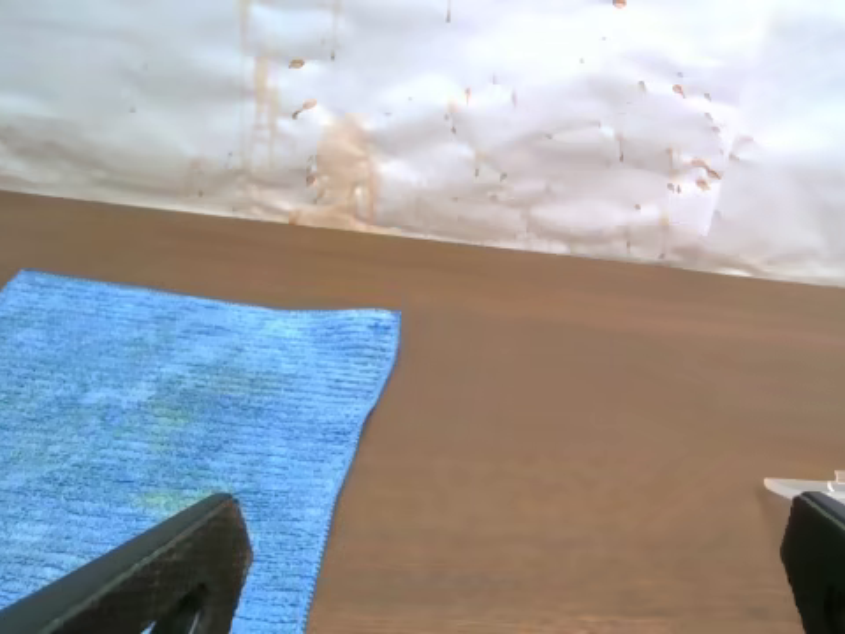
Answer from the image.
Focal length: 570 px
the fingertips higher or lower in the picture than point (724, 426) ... lower
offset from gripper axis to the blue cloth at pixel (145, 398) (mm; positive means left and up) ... [230, -123]
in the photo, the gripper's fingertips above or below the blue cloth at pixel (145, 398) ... below
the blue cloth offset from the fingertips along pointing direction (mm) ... 201
